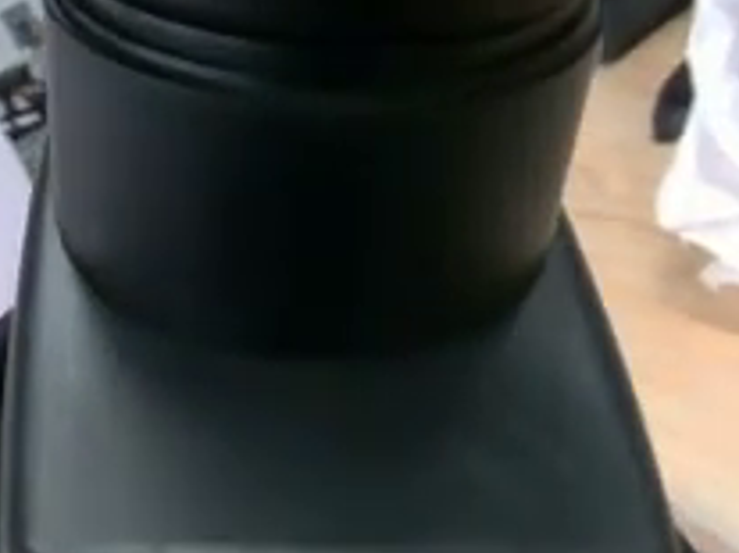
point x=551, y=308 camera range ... 8.0 cm
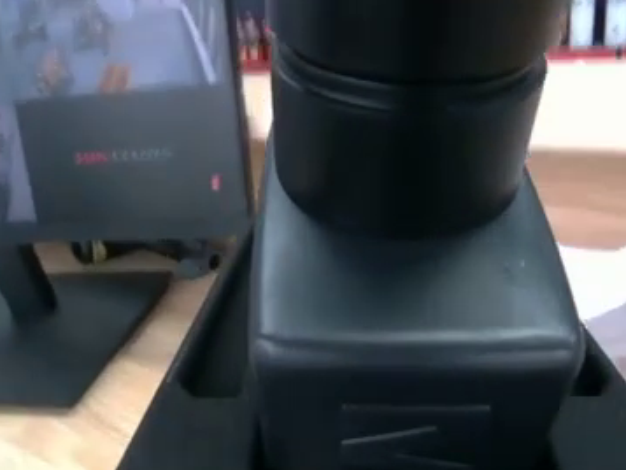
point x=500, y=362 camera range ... 5.8 cm
